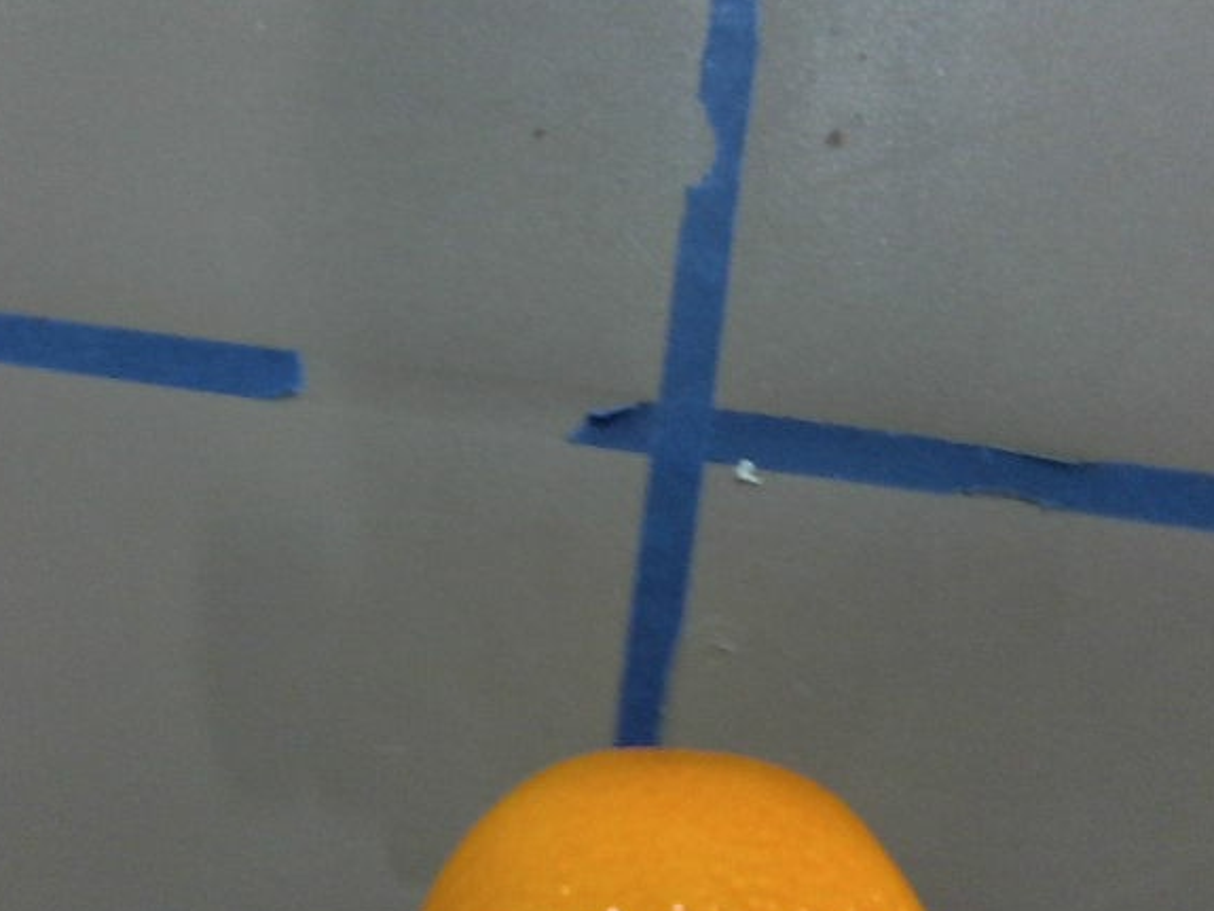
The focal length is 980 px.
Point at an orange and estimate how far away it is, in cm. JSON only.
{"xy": [624, 842], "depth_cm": 14.0}
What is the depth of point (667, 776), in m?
0.153
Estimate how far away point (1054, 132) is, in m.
0.177
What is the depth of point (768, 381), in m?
0.178
